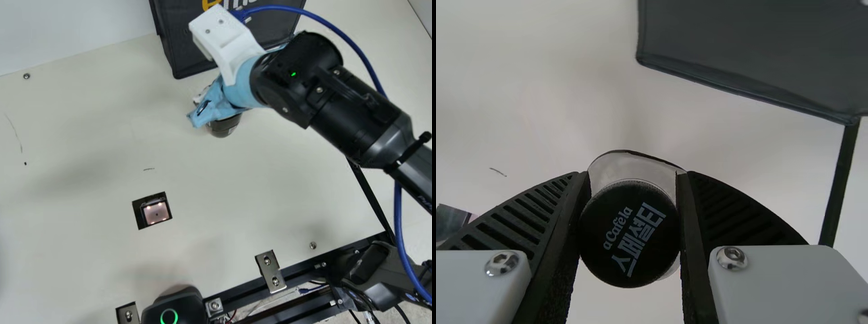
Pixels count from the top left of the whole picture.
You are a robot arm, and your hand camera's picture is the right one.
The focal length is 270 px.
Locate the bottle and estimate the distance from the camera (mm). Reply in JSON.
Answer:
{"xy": [628, 239], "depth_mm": 97}

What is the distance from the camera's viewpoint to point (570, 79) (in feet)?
1.086

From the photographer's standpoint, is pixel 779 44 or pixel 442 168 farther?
pixel 442 168

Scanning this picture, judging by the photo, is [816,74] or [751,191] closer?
[816,74]

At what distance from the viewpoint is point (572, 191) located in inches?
4.10

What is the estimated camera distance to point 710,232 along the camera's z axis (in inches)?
3.12

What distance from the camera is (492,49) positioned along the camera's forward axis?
0.331 m

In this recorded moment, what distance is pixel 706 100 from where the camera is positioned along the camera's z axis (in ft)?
1.104

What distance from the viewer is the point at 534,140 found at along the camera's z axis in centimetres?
32.0

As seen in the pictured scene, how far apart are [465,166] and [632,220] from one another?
1.006 ft

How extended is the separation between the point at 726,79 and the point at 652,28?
10.7cm

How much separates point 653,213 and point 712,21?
19.7 centimetres

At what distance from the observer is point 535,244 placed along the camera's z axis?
0.075 m

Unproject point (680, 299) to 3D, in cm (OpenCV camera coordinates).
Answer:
(3.3, 16.0, 30.6)

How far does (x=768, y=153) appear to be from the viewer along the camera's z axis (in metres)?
0.333

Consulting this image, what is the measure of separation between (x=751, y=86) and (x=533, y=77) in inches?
10.56

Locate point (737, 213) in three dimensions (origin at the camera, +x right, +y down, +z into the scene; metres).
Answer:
(0.028, 0.017, 0.087)

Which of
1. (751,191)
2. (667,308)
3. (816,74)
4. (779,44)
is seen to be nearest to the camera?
(779,44)
